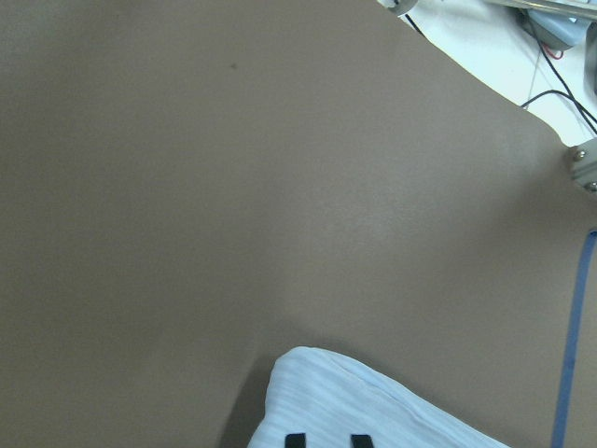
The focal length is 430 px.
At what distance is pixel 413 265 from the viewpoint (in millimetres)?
268

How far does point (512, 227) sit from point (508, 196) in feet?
0.08

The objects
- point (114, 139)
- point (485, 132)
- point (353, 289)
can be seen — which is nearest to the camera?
point (114, 139)

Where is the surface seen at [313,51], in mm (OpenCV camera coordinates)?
(10, -115, 285)

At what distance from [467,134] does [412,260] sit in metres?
0.12

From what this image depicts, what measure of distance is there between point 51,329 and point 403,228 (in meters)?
0.20

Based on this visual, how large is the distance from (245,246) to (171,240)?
1.50 inches

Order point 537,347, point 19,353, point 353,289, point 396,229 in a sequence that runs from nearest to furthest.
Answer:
point 19,353, point 353,289, point 396,229, point 537,347

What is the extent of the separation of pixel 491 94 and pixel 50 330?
341 mm

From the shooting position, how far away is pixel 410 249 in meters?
0.27

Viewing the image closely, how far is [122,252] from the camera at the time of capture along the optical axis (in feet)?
0.66

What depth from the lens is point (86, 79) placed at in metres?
0.22

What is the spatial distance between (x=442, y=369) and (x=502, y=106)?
0.716ft

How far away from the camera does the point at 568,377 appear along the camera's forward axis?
29.6cm

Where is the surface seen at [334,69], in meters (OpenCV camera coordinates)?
(0.024, -0.104, 0.288)

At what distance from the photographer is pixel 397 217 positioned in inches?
10.78

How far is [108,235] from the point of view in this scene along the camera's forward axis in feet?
0.66

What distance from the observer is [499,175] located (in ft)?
1.07

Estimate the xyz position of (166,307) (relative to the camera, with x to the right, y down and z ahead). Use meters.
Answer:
(-0.062, 0.038, 0.203)

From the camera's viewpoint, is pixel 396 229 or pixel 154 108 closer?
pixel 154 108

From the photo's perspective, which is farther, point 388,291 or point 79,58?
point 388,291

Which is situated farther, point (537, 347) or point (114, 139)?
point (537, 347)

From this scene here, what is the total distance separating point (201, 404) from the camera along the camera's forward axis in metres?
0.20
